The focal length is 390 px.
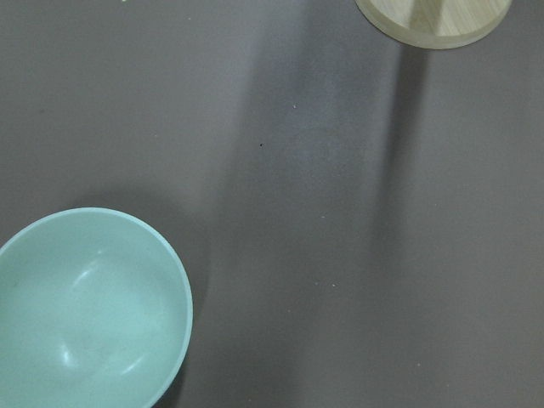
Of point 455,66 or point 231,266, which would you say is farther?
point 455,66

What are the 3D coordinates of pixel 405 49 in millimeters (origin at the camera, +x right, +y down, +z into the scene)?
(116, -133, 342)

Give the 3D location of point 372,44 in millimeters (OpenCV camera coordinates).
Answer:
(87, -138, 343)

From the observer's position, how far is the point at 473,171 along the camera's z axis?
0.32 metres

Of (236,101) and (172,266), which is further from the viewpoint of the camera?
(236,101)

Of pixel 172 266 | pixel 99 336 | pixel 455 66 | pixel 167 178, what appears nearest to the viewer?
pixel 172 266

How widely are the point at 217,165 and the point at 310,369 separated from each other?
170mm

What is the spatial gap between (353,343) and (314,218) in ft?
0.32

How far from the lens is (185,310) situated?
0.794 feet

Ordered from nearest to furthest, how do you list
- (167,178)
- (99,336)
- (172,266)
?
(172,266) < (99,336) < (167,178)

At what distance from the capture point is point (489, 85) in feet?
1.10

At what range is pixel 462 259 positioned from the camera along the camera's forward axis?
302 millimetres

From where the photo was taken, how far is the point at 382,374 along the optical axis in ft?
0.93

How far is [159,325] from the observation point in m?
0.28

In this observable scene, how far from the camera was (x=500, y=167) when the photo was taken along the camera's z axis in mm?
319

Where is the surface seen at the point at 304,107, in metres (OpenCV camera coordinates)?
(0.026, -0.080, 0.328)

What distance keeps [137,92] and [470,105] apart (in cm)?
28.0

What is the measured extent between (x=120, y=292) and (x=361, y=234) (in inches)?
7.35

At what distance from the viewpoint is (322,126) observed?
0.33 meters

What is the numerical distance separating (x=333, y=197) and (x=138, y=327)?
6.90 inches

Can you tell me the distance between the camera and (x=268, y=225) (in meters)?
0.31
